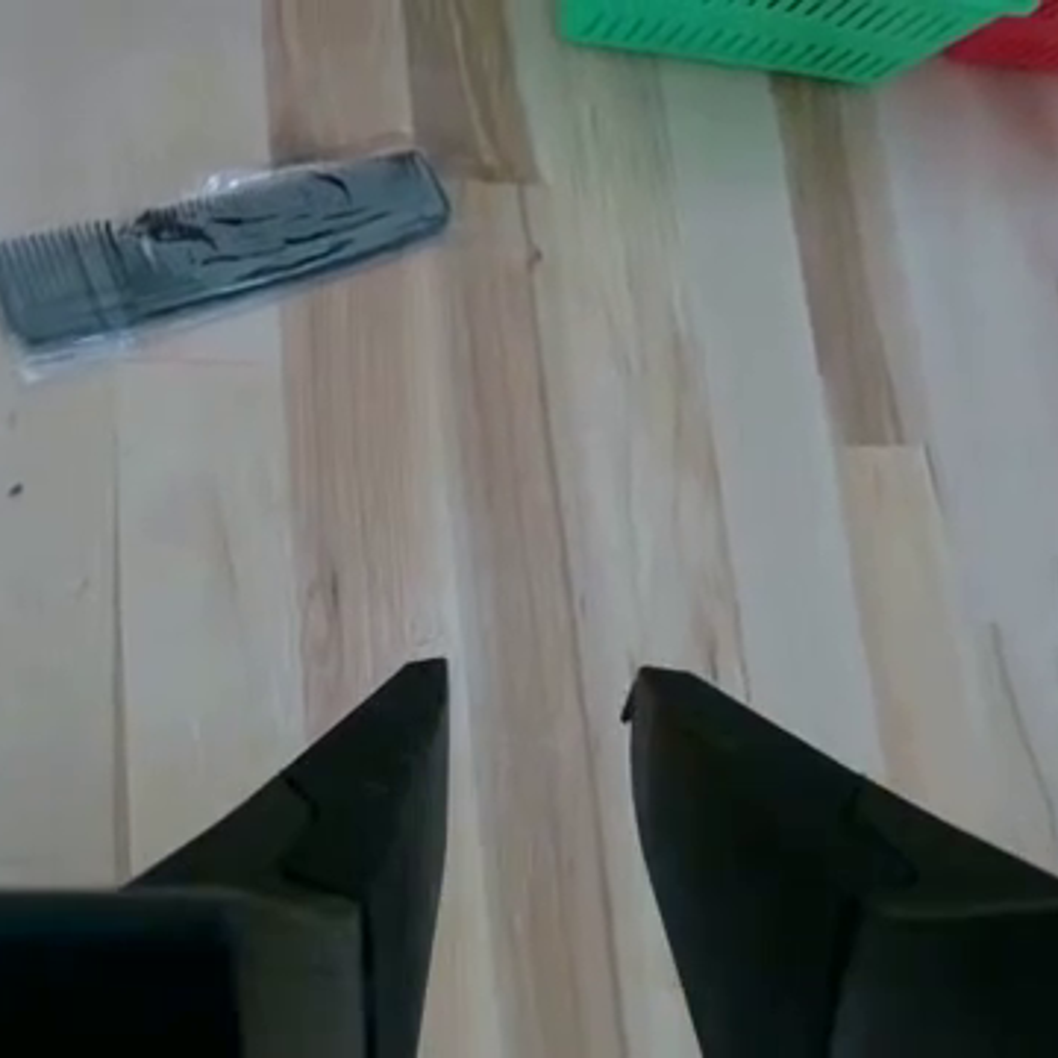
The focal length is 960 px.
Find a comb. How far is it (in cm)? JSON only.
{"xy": [92, 280], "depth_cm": 24.8}
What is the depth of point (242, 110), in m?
0.271
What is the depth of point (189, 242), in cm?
25.8
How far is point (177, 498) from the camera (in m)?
0.245
